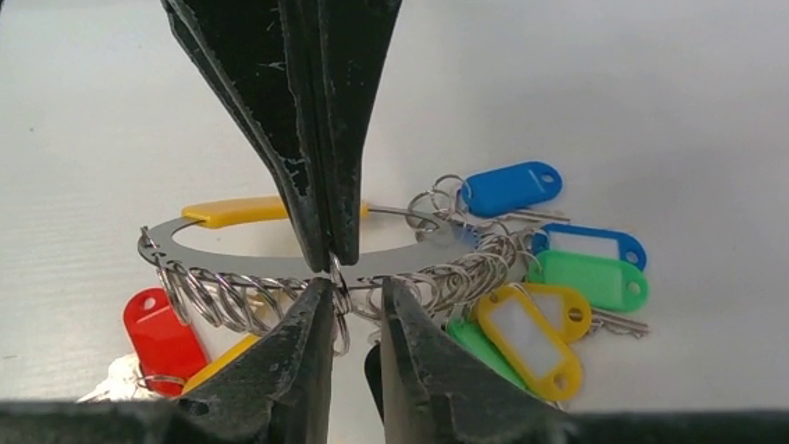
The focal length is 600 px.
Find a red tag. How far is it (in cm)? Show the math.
Pixel: (167, 345)
Endpoints: (137, 354), (189, 328)
Span in pixels = sqrt((189 - 137)^2 + (354 - 328)^2) = 58 px
Physical span ≈ 2.1 cm
Distance = focal length * physical span / span in pixels = 600 * 2.1 / 58 = 21.7 cm
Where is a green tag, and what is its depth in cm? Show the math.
Pixel: (610, 280)
Endpoints: (531, 268), (648, 292)
Span in pixels = sqrt((648 - 531)^2 + (292 - 268)^2) = 119 px
Physical span ≈ 4.9 cm
Distance = focal length * physical span / span in pixels = 600 * 4.9 / 119 = 24.7 cm
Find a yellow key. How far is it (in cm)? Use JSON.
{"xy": [511, 319], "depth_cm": 23.2}
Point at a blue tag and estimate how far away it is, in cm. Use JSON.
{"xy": [523, 185], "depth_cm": 26.8}
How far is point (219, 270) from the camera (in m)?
0.16
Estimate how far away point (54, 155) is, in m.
0.28
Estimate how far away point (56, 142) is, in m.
0.29
